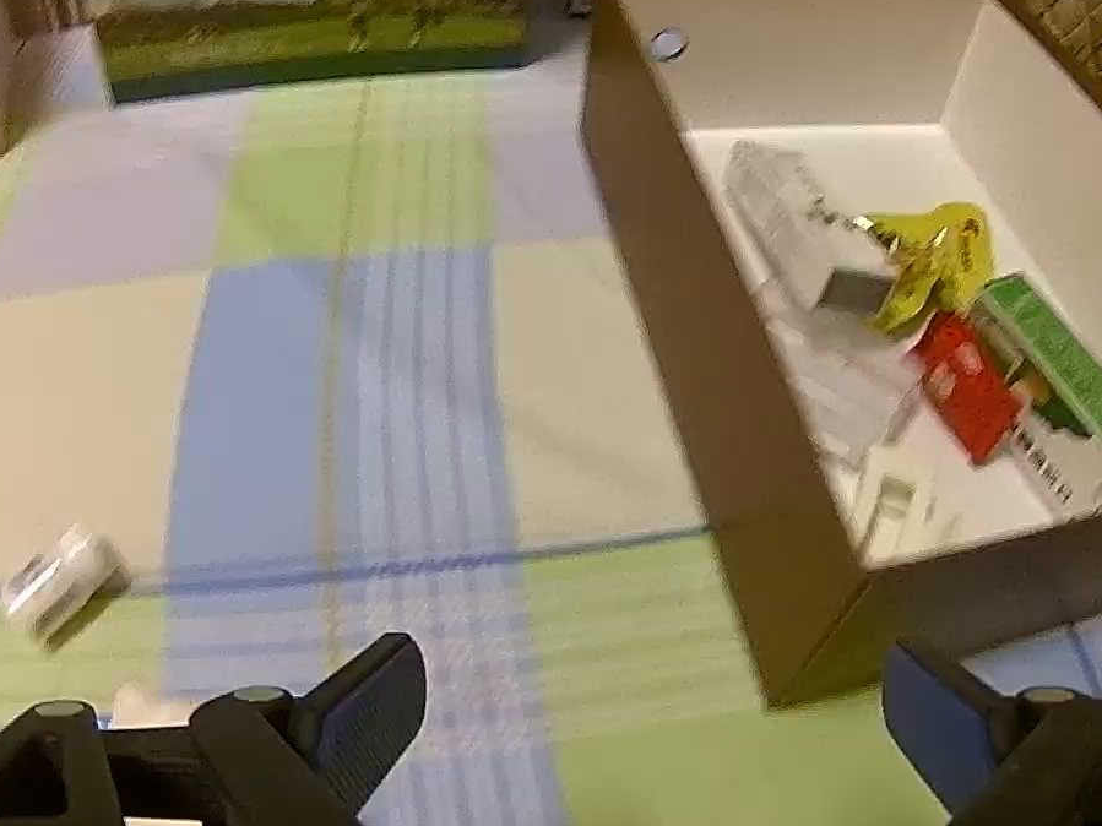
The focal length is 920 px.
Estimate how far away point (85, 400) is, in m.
0.36
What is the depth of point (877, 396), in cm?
41.9
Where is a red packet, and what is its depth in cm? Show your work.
Pixel: (970, 395)
Edge pixels: (925, 328), (1000, 439)
Apparent size = √((1000 - 925)² + (439 - 328)²) = 134 px
Actual size ≈ 6.2 cm
Depth = focal length × actual size / apparent size = 920 × 6.2 / 134 = 42.6 cm
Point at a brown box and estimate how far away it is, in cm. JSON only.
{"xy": [915, 90], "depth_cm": 53.3}
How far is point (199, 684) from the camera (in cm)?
30.2
